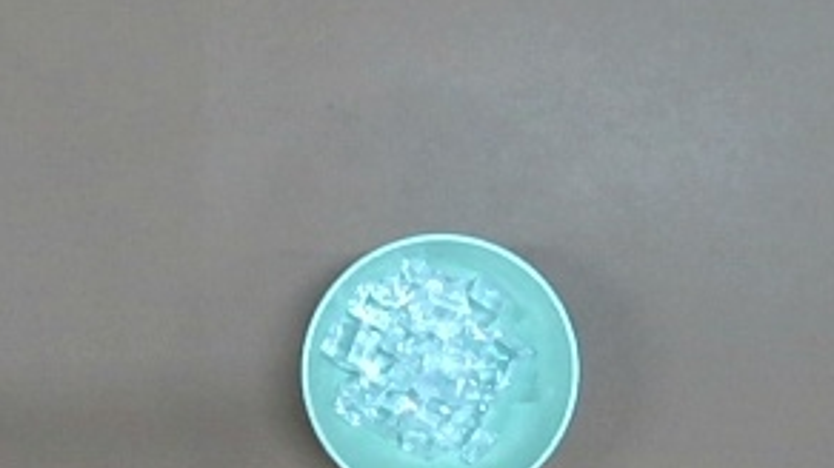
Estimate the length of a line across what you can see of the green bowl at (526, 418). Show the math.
Physical span ≈ 13.5 cm
Edges: (304, 372), (578, 372)
Span in pixels = 578 - 304 = 274 px
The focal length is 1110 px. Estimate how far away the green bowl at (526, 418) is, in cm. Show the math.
Depth = focal length * physical span / span in pixels = 1110 * 13.5 / 274 = 54.7 cm
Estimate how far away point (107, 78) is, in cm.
57.8
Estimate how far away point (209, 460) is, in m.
0.599
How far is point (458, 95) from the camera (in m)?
0.574
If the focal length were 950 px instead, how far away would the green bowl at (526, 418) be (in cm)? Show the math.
Depth = focal length * physical span / span in pixels = 950 * 13.5 / 274 = 46.8 cm
